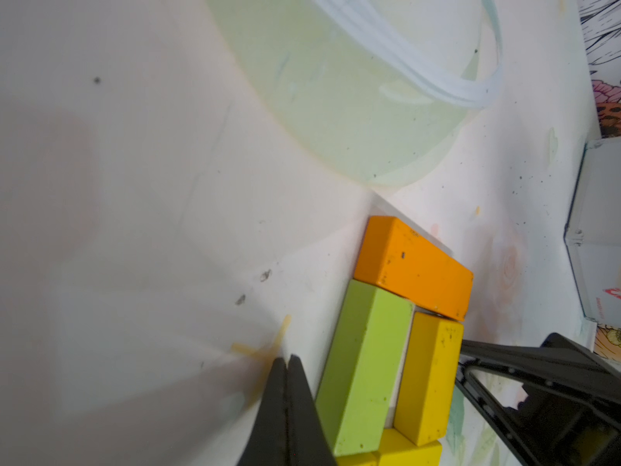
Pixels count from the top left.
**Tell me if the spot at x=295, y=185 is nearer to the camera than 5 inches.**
Yes

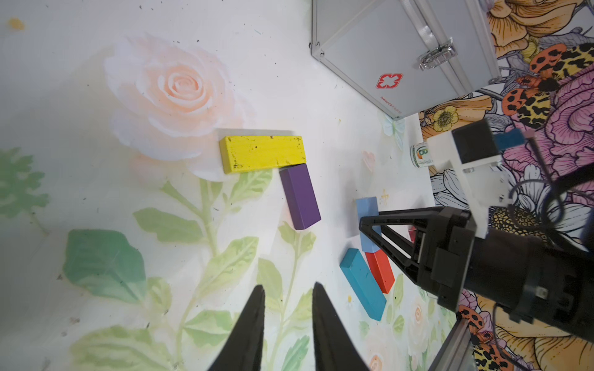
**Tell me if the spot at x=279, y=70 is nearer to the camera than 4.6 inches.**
No

